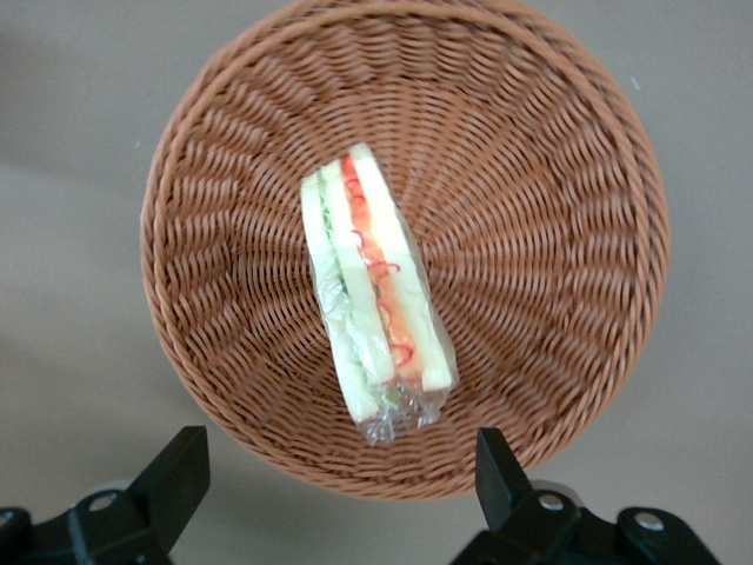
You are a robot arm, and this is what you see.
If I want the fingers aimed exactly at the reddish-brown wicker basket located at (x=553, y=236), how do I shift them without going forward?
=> Right 12.3 cm and up 6.4 cm
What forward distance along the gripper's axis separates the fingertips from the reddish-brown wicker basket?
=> 13.6 cm
